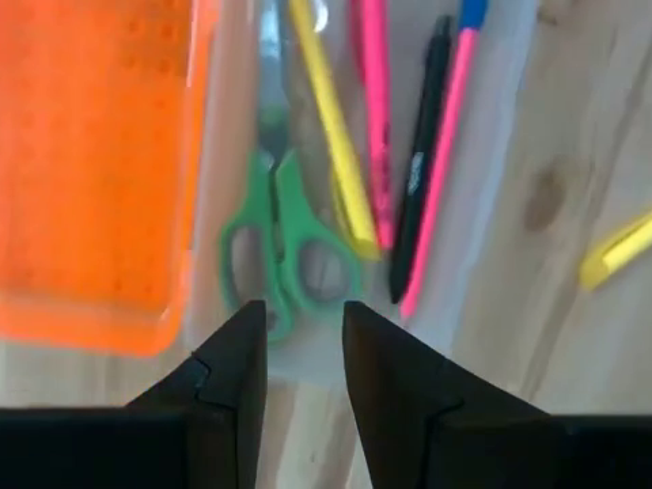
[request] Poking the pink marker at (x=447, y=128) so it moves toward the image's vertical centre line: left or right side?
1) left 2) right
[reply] 2
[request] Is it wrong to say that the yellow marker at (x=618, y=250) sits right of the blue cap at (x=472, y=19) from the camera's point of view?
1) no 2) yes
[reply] 1
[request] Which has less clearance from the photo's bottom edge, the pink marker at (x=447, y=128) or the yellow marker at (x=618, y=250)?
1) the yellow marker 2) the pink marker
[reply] 1
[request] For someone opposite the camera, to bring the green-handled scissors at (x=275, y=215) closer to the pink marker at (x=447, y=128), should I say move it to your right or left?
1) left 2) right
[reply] 1
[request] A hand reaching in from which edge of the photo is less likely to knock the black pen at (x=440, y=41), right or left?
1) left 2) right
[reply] 1
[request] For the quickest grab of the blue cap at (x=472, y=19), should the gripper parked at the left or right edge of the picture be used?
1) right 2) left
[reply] 1
